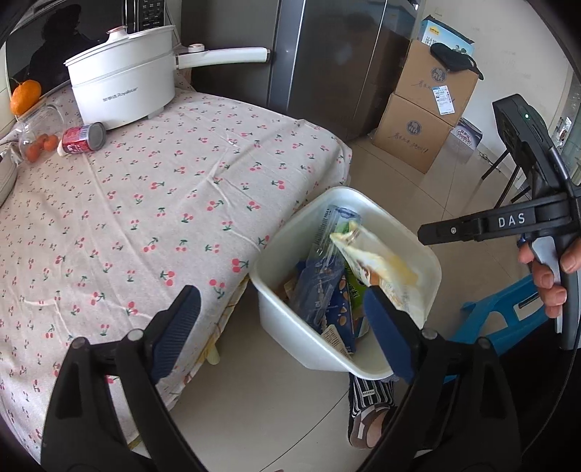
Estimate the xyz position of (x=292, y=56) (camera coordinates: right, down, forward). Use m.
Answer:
(0.025, -0.373, 0.380)

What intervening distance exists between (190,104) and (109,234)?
314 millimetres

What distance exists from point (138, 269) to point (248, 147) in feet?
0.64

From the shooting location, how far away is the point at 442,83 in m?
0.60

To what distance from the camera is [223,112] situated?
0.35m

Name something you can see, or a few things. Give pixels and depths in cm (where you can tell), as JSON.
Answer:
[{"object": "orange", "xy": [25, 94]}, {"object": "red can", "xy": [82, 138]}, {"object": "white electric pot", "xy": [123, 86], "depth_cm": 23.9}, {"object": "white plastic bin", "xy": [290, 326]}, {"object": "fridge", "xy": [334, 61], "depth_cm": 46.2}, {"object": "cherry-print cloth", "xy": [163, 203], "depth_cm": 21.5}]

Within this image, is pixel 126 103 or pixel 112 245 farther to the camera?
pixel 126 103

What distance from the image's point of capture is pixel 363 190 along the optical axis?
75.7 cm

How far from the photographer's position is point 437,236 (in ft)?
0.53

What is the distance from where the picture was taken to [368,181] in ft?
2.62

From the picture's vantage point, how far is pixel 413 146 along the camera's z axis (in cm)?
87.0

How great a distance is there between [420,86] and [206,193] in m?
0.98

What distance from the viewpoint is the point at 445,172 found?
3.300 feet

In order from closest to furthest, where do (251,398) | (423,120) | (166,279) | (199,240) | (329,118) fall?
(166,279) < (199,240) < (251,398) < (329,118) < (423,120)

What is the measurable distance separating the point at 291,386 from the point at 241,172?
408mm

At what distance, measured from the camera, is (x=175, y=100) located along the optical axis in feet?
1.26

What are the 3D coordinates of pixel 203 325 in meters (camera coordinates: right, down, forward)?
(-0.062, 0.077, 0.160)

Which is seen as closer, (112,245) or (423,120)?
(112,245)
